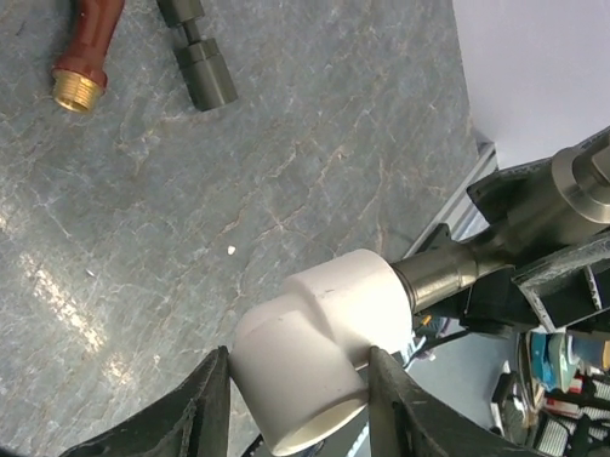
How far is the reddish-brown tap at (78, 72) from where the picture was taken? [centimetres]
24.2 cm.
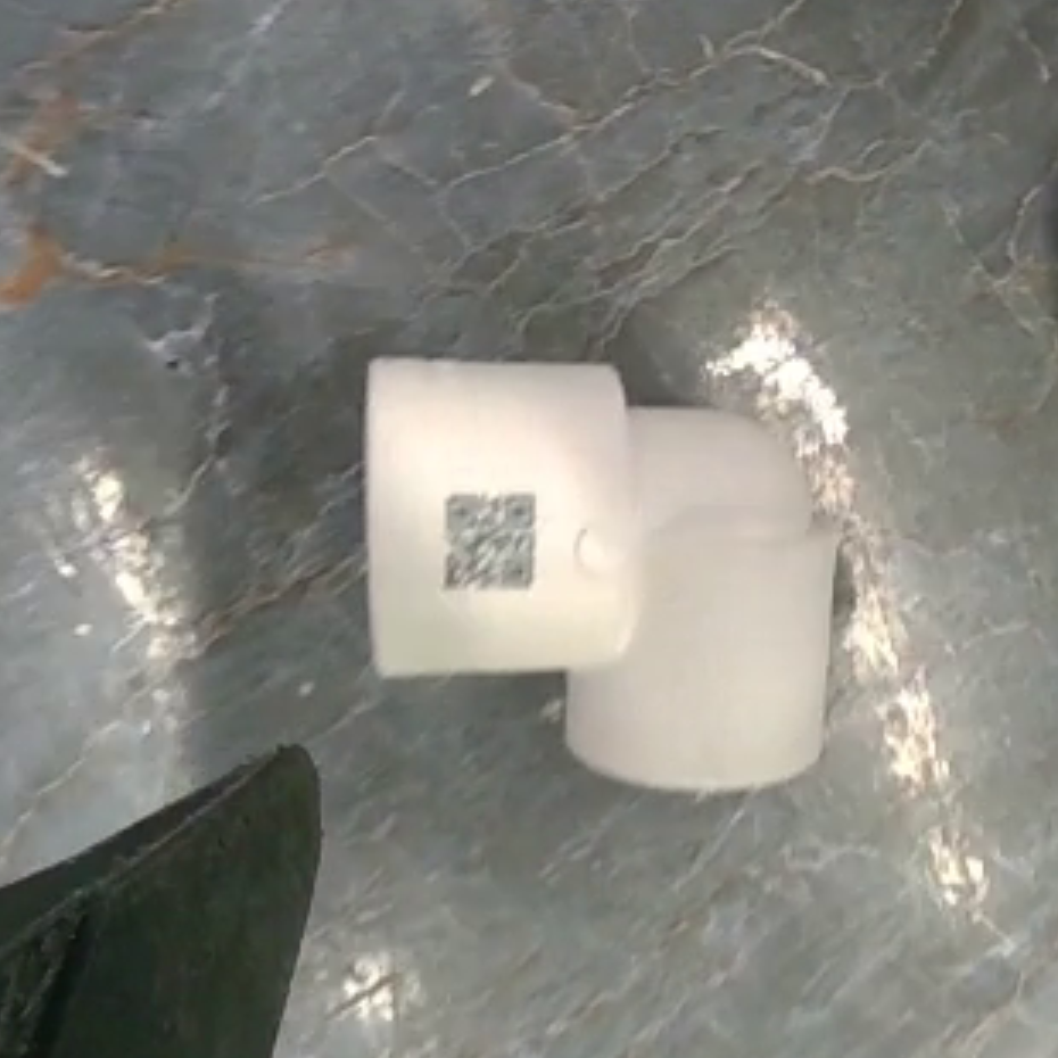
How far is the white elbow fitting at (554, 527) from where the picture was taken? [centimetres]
14.9 cm.
